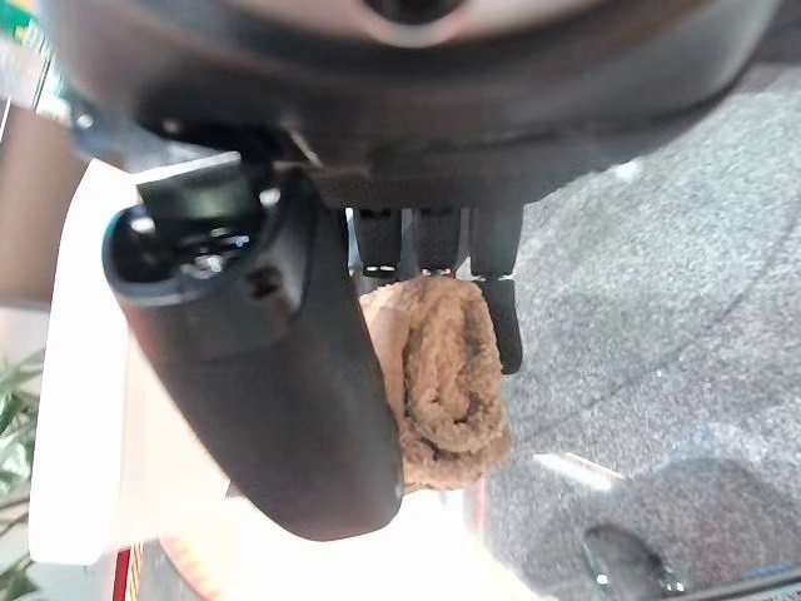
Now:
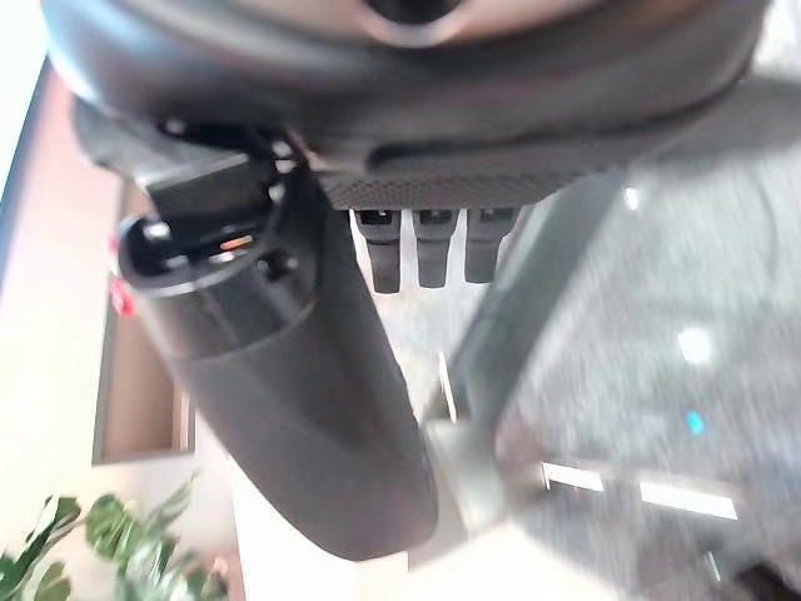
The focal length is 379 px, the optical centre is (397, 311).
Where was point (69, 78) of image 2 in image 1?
on the gripper
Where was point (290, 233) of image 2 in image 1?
on the gripper
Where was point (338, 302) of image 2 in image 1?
on the gripper
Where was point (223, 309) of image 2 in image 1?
on the gripper
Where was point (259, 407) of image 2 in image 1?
moved
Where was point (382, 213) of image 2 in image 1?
on the gripper
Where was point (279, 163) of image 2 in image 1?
on the gripper
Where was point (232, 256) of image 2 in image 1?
moved
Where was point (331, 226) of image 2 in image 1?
on the gripper
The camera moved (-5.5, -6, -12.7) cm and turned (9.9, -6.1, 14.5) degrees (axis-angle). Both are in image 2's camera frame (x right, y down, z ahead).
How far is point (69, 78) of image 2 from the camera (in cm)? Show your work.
In image 1: it moves with the camera, so can't triangulate
Depth ≈ 4.7 cm
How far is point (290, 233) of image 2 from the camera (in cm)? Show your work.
In image 1: it moves with the camera, so can't triangulate
Depth ≈ 6.1 cm
